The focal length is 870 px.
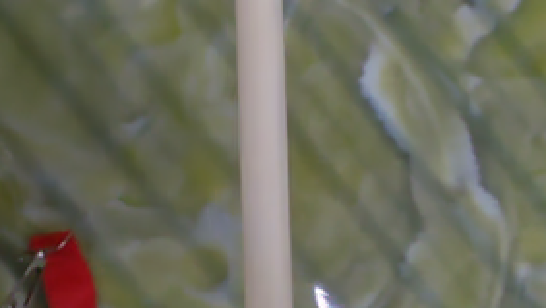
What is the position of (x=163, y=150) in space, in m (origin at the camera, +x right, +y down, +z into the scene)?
(-0.059, -0.002, 0.468)

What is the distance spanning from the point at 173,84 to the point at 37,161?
0.083 metres

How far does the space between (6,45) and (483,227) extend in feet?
0.895

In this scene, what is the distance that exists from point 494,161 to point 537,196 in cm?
3.0

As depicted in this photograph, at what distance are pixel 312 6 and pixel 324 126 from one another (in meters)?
0.064

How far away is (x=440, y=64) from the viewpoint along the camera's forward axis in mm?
469

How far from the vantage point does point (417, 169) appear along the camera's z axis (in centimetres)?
47.3

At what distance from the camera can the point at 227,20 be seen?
46.3 centimetres

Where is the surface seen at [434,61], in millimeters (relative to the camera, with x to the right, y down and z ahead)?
(87, -50, 469)

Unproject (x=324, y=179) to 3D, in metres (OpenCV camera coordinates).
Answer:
(0.028, 0.014, 0.472)

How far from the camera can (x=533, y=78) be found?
0.471 meters

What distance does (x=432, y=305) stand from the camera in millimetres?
480

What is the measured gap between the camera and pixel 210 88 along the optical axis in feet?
1.528

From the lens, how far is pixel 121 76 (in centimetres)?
46.4

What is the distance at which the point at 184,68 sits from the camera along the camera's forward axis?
465 millimetres

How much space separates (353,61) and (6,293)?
8.78 inches

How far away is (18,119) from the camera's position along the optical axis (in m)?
0.463
